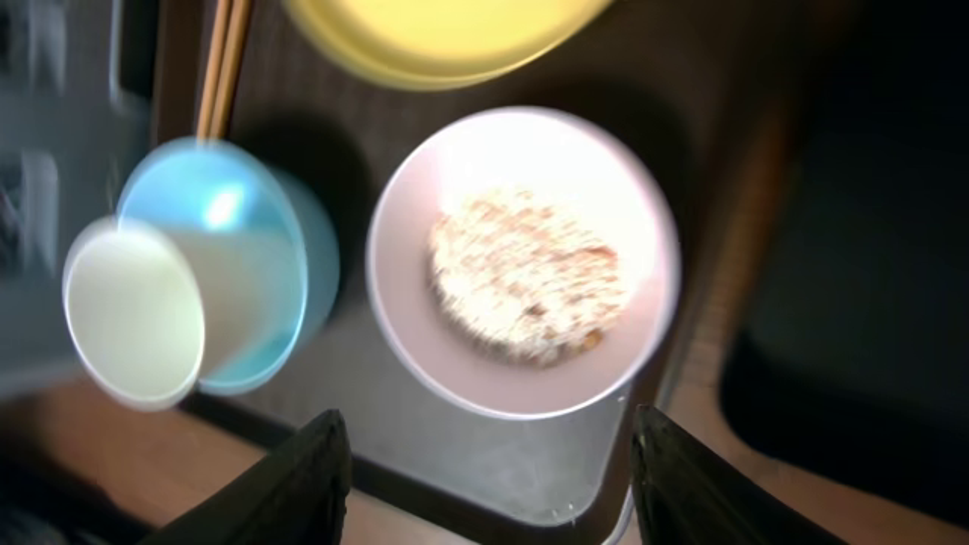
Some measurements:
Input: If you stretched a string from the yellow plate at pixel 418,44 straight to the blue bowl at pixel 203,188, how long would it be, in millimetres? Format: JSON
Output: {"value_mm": 130}
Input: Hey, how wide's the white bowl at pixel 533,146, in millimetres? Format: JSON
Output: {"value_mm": 134}
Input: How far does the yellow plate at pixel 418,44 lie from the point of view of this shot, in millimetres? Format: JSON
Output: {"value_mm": 233}
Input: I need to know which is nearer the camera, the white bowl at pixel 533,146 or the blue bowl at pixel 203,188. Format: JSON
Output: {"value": "white bowl"}
